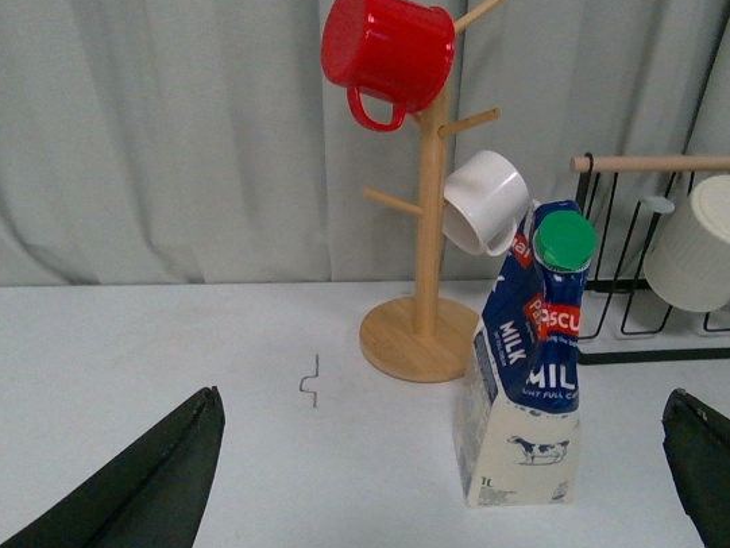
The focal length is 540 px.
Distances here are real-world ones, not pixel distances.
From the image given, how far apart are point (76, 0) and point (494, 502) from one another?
0.497 metres

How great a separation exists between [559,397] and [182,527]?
0.242m

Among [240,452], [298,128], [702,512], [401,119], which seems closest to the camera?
[702,512]

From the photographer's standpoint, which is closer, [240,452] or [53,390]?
[240,452]

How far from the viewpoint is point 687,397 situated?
0.305 feet

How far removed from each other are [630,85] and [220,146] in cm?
38.2

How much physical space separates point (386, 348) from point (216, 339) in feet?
0.563

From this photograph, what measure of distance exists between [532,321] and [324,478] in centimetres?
19.3

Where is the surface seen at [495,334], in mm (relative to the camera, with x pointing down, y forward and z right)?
(39, 346, 85)

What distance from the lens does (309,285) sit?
620mm

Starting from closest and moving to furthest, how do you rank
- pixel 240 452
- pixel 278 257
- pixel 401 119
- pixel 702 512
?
pixel 702 512 → pixel 401 119 → pixel 240 452 → pixel 278 257

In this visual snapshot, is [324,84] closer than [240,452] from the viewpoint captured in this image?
No

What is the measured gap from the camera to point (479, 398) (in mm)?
343

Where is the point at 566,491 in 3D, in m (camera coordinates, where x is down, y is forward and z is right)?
(0.147, 0.356, 0.136)

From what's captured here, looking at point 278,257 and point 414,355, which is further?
point 278,257

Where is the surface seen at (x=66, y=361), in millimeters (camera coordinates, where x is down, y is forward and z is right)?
(82, 515, -281)

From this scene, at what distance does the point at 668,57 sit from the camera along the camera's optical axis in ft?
1.496

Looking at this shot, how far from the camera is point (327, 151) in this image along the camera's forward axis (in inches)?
19.96

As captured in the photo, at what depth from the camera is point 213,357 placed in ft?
1.687

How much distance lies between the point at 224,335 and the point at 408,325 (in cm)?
18.3

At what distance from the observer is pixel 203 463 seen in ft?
0.301

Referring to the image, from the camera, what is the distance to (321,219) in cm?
56.1

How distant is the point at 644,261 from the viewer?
479 mm
